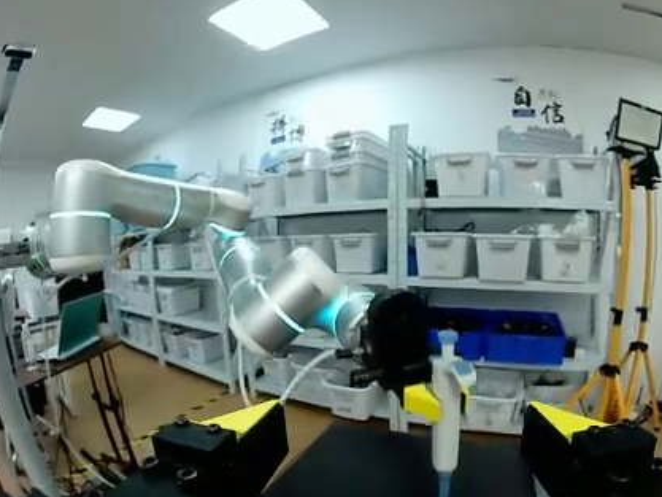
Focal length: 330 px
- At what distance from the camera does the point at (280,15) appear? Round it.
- 6 feet
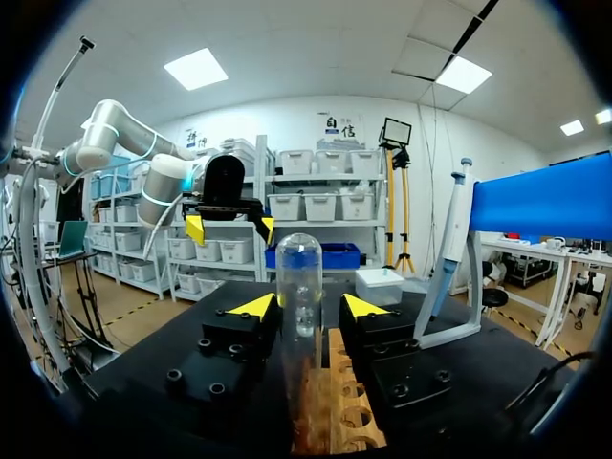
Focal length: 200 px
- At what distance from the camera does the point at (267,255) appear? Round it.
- 6 feet
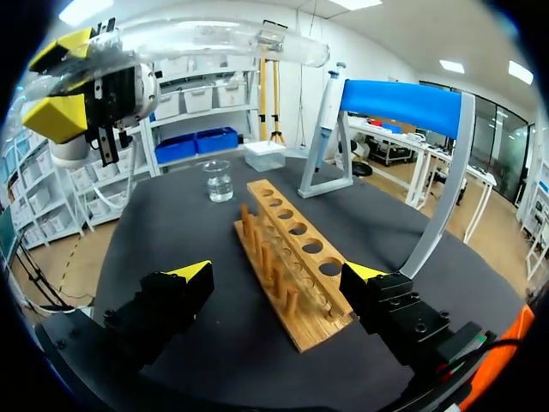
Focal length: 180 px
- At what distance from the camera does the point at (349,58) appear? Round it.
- 8 feet
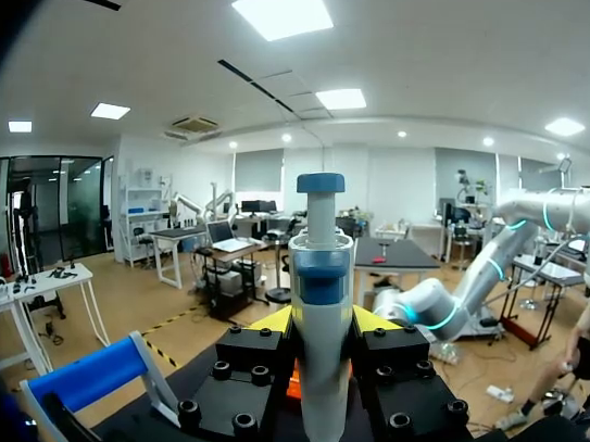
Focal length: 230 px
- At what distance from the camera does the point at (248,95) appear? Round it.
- 9 feet
